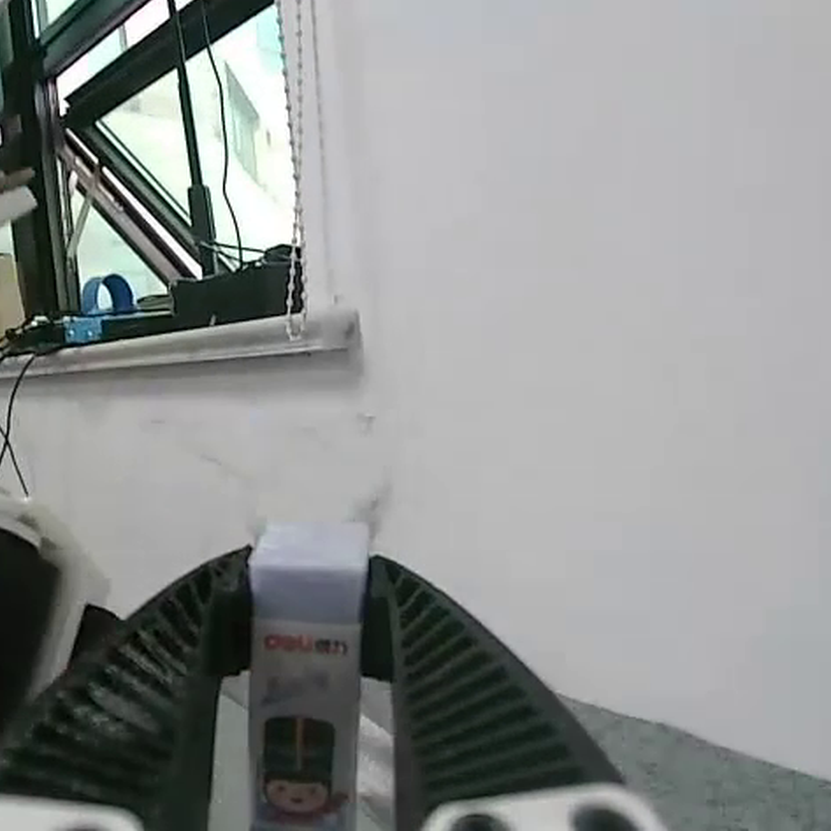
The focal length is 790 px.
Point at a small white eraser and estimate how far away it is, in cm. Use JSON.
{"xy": [308, 693], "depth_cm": 12.4}
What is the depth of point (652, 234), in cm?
44.4
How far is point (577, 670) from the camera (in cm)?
51.8
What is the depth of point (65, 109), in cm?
110.9
